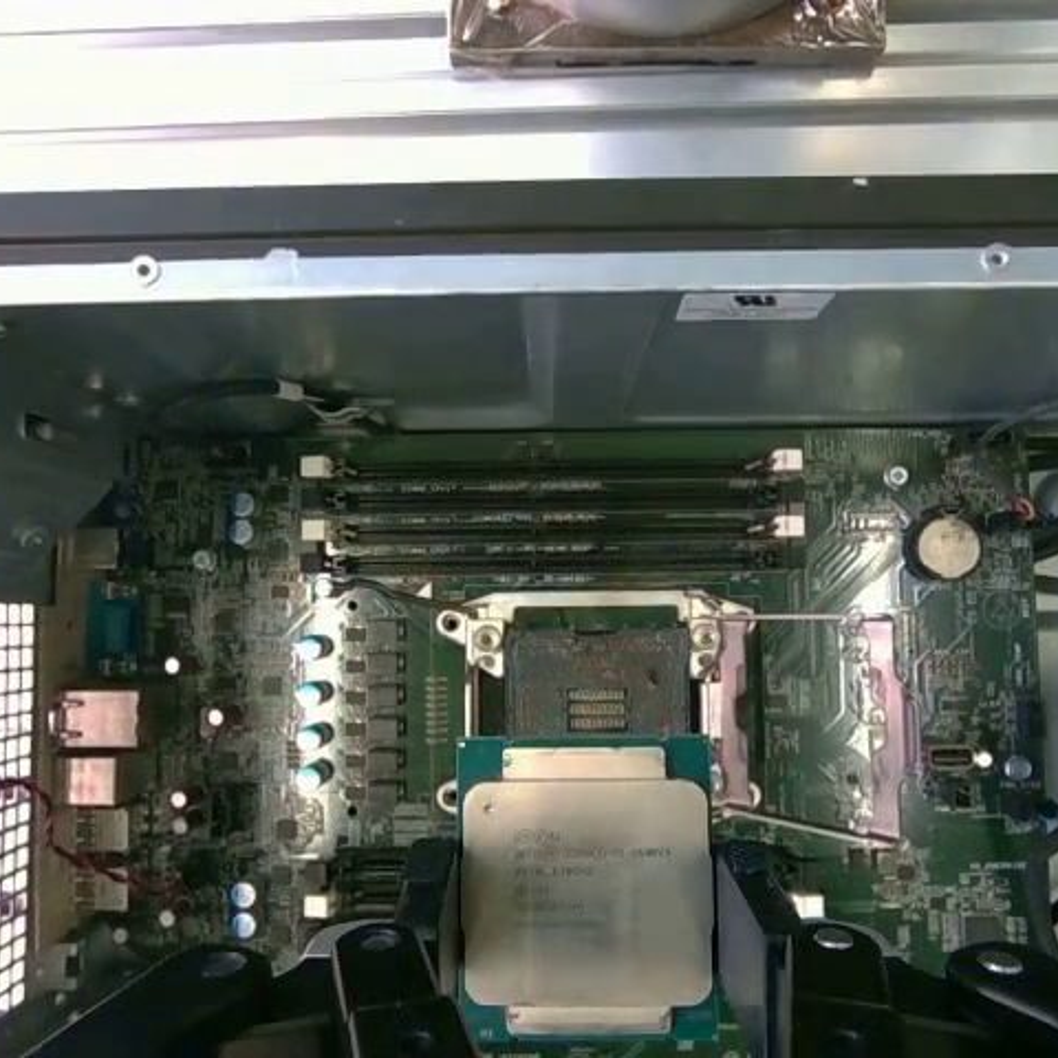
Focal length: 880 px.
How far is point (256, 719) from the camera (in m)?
0.283
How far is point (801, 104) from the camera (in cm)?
31.6
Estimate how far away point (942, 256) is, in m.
0.140
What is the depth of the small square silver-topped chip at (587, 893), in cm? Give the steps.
Physical span ≈ 3.9 cm
Edge pixels: (587, 783), (587, 1010)
Apparent span = 1010 - 783 = 227 px
Distance = focal length · physical span / apparent span = 880 · 3.9 / 227 = 15.1 cm
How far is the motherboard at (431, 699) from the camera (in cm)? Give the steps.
Physical span ≈ 30.0 cm
Edge pixels: (60, 699), (1037, 699)
Apparent span = 1037 - 60 = 977 px
Distance = focal length · physical span / apparent span = 880 · 30.0 / 977 = 27.0 cm
